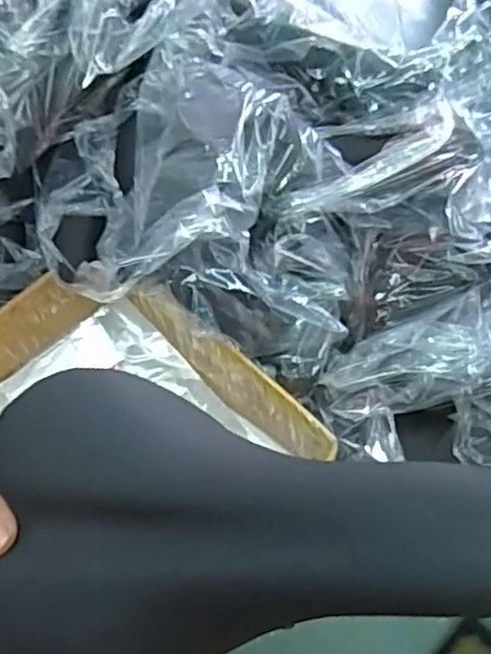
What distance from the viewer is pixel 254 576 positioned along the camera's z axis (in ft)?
0.71

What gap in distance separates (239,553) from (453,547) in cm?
7.5

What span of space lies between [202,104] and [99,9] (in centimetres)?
15.9

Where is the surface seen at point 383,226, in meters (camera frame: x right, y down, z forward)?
(0.175, -0.120, 0.814)

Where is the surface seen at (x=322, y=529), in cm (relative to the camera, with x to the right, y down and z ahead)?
(2.7, 7.1, 20.9)

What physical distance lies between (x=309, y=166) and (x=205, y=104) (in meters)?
0.14

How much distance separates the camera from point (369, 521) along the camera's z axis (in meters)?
0.20

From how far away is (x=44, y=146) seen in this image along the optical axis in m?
0.80

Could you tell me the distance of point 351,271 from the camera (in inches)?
32.92

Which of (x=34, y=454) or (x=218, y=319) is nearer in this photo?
(x=34, y=454)

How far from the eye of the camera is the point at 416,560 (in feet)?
0.65

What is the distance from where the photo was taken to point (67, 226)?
735 mm

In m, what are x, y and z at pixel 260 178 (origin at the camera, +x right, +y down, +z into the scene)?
(0.016, -0.144, 0.656)

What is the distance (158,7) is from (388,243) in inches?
14.94

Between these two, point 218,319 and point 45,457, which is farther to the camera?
point 218,319

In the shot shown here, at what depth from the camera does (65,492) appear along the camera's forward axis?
0.27 meters

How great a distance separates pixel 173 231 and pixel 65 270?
149 millimetres

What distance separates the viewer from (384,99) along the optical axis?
786 mm

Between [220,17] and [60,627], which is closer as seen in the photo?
[60,627]

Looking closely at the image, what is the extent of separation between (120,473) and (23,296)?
557mm

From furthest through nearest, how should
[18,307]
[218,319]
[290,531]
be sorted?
[18,307] → [218,319] → [290,531]

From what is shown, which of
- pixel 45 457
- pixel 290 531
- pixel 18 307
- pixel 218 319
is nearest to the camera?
pixel 290 531

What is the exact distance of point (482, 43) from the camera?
3.727 feet
